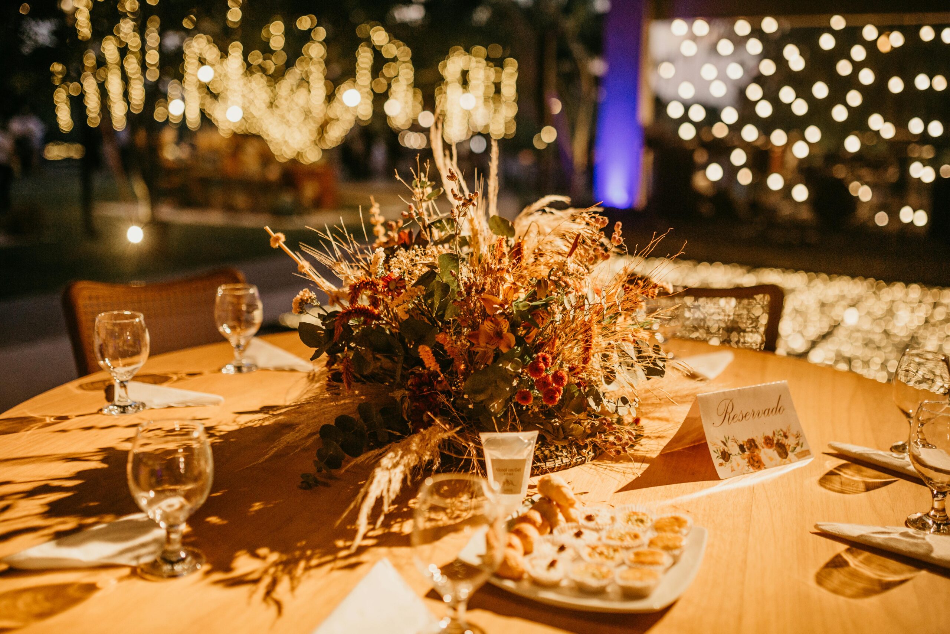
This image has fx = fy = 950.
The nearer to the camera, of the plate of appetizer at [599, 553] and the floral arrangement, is the plate of appetizer.
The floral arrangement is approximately 0.430 m in width.
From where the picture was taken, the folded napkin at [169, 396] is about 1.435 m away.
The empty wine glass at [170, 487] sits 0.918 m from the camera.
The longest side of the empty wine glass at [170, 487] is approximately 0.151 m.
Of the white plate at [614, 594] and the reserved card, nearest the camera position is the white plate.
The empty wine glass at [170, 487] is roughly 0.079 m across.
